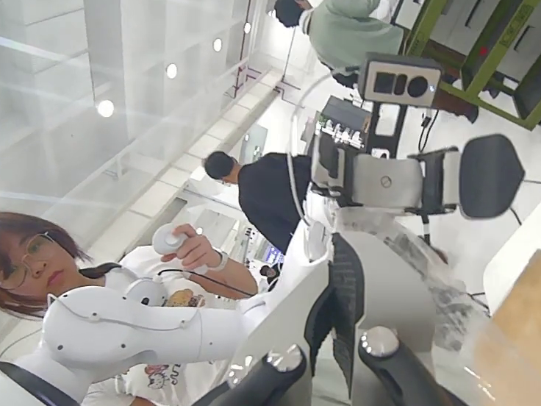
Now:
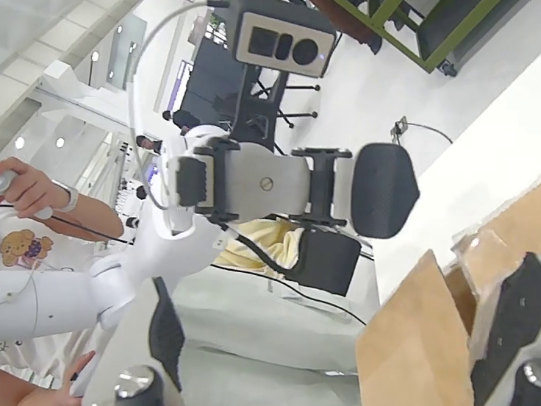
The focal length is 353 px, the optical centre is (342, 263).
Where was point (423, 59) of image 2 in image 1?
[522, 118]
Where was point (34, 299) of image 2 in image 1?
[199, 328]
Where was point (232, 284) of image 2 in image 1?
hidden
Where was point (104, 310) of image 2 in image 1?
[249, 346]
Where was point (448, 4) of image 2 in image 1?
out of view
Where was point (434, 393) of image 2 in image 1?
out of view
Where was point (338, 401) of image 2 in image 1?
out of view
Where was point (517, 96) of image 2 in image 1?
out of view
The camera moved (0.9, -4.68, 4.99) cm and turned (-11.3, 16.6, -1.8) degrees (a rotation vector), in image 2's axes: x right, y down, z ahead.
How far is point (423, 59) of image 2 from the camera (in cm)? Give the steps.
Same point in image 1: (522, 118)
Lens distortion: too large to triangulate
Estimated depth ≈ 138.3 cm
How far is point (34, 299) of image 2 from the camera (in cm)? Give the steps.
Same point in image 1: (199, 328)
Lens distortion: too large to triangulate
Estimated depth ≈ 41.0 cm
